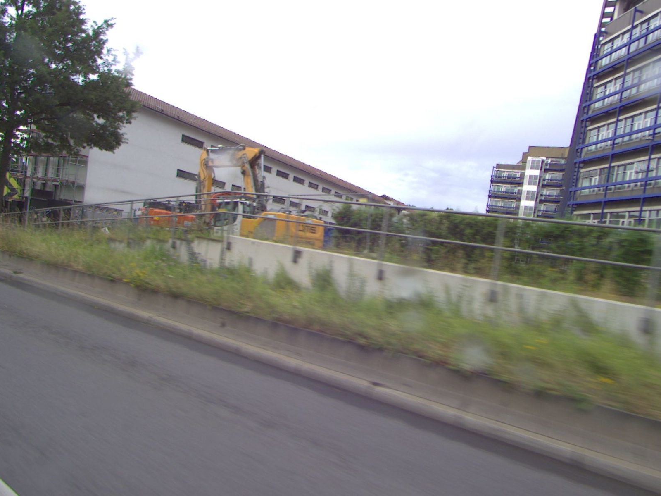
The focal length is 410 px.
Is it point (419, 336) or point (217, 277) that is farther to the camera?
point (217, 277)

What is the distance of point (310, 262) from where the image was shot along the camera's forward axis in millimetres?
8363

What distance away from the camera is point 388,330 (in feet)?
18.6

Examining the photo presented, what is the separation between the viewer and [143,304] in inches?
312

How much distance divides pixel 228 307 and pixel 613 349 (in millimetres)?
5387

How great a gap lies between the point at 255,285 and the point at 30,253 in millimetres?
7467

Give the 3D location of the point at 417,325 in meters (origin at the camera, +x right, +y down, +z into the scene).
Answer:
(1.17, 1.00, 5.40)

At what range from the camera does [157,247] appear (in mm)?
10809

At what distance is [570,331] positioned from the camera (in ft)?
16.4

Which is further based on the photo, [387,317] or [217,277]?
[217,277]

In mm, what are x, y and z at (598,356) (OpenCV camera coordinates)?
(3143, 1231, 4654)

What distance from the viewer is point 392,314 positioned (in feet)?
22.7

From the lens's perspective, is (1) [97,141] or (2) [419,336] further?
(1) [97,141]

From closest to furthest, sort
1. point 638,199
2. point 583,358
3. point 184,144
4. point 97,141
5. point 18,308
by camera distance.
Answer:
point 583,358 < point 18,308 < point 97,141 < point 638,199 < point 184,144

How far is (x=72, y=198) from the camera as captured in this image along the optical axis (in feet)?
111

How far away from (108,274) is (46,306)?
60.9 inches

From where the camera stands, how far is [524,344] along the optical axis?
4.70 metres

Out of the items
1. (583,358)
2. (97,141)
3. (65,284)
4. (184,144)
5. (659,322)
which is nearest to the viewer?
(583,358)

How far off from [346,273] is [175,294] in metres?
3.15

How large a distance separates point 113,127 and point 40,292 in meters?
8.66

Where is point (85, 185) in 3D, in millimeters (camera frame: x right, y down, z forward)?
(-19379, -4712, 33042)

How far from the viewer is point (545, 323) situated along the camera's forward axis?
5.89 metres

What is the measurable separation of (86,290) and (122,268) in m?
0.90
